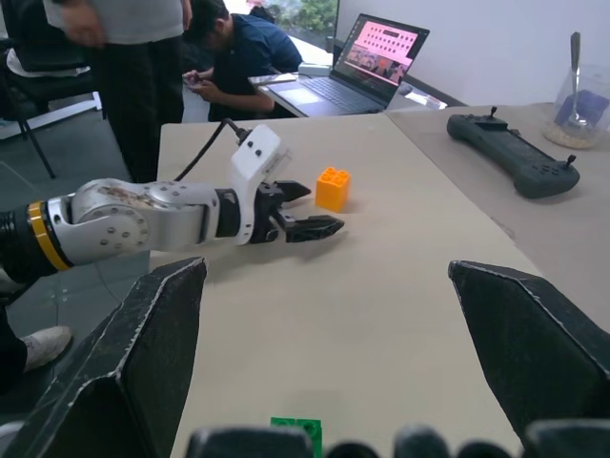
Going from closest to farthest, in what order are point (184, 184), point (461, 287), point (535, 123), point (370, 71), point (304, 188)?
point (461, 287) → point (184, 184) → point (304, 188) → point (535, 123) → point (370, 71)

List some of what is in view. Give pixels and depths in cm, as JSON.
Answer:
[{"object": "laptop", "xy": [368, 65], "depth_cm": 117.4}]

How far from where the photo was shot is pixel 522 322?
0.073 m

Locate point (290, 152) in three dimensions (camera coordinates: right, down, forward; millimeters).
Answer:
(-9, -73, 362)

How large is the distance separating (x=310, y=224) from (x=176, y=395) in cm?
32.0

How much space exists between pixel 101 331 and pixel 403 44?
119.3cm

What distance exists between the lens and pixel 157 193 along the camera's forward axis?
31.7cm

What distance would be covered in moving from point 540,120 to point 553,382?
0.819 meters

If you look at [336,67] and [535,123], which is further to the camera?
[336,67]

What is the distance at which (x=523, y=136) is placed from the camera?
65.7 cm

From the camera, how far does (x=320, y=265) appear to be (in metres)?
0.380

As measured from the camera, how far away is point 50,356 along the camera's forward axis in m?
1.043

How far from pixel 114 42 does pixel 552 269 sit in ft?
3.327

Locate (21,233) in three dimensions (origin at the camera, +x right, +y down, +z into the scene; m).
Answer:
(-0.209, 0.004, 0.280)

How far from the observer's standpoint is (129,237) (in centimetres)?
30.2

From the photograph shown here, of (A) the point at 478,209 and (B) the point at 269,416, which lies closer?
(B) the point at 269,416

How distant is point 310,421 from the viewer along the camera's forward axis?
228mm

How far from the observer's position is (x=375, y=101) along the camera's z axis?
1.147 meters
